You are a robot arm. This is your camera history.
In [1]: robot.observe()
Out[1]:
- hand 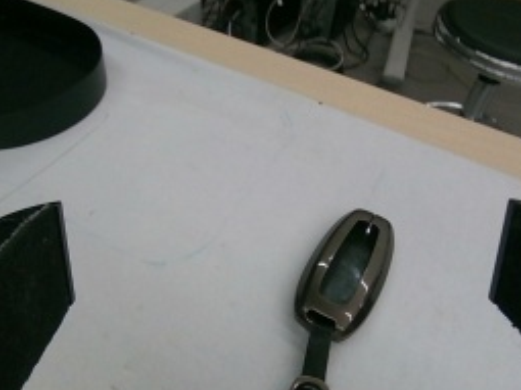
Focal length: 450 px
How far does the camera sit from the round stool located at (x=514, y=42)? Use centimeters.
89.4 cm
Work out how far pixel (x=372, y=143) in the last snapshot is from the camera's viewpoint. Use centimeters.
34.2 cm
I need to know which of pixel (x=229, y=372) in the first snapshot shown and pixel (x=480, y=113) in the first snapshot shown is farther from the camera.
pixel (x=480, y=113) in the first snapshot shown
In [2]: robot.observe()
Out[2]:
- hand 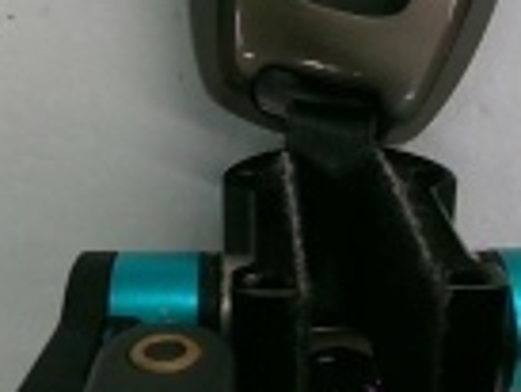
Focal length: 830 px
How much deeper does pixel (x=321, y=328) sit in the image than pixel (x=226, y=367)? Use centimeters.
2.2 cm
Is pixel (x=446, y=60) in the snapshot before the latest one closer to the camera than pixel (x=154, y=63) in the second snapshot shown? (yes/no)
no
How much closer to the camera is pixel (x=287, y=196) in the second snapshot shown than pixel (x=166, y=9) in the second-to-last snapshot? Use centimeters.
146.2 cm
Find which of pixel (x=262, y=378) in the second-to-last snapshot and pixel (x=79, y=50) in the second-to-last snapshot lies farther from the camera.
pixel (x=79, y=50) in the second-to-last snapshot
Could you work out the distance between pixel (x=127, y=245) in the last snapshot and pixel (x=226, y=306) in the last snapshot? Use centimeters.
3.6 cm
